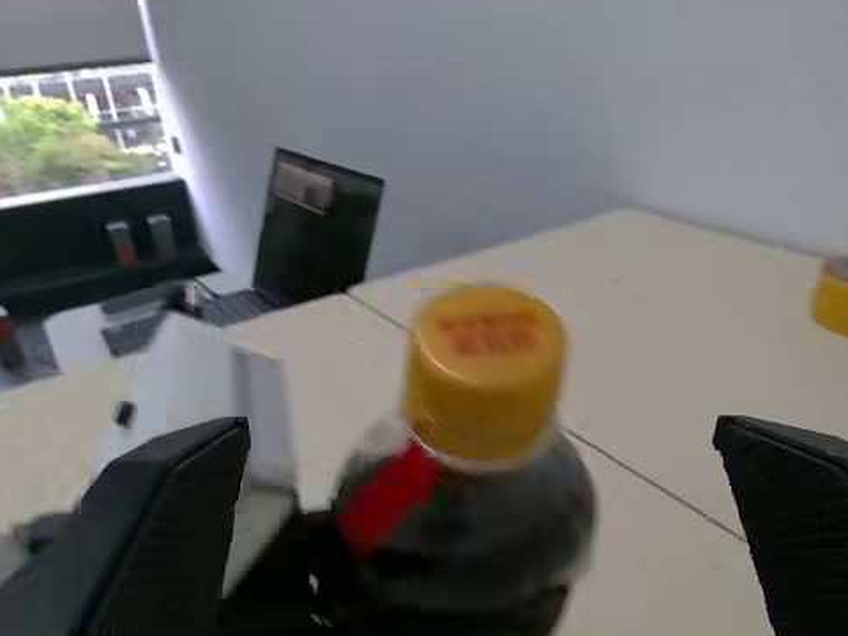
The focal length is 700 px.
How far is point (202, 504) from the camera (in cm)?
8.4
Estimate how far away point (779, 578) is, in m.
0.087
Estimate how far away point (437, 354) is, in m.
0.107
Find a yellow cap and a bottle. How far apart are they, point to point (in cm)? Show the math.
Yellow cap: pixel (484, 373), depth ≈ 10.4 cm
Bottle: pixel (465, 504), depth ≈ 12.5 cm
Difference across the image ≈ 2.3 cm
Depth difference = 12.5 - 10.4 = 2.1 cm
Straight-line distance = √(difference across the image² + depth difference²) = √(2.3² + 2.1²) = 3.1 cm
